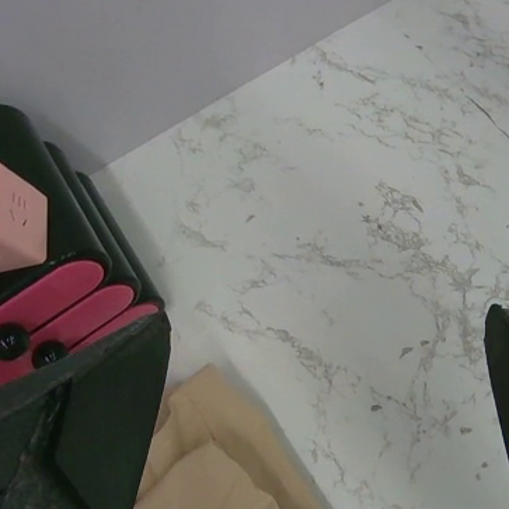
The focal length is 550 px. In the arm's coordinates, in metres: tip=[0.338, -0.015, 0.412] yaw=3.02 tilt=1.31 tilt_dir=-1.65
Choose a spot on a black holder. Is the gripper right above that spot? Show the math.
Black holder: pixel (7, 149)
Where the gripper would land: (393, 452)
Gap right in the picture ≈ -0.314 m
Gap up in the picture ≈ 0.238 m
Picture right, in the arm's axes = (cos(yaw), sin(yaw)) = (cos(3.02), sin(3.02)) = (-0.993, 0.121)
Picture up, in the arm's axes = (-sin(yaw), cos(yaw)) = (-0.121, -0.993)
Move = gap right * picture right + gap up * picture up = -0.314 * (-0.993, 0.121) + 0.238 * (-0.121, -0.993) = (0.283, -0.274) m
New position = tip + move = (0.338, -0.015) + (0.283, -0.274) = (0.621, -0.289) m
Distance to move = sqrt(0.283^2 + (-0.274)^2) = 0.394 m
Lined up (within 0.02 m)? 0.394 >= 0.02, so no
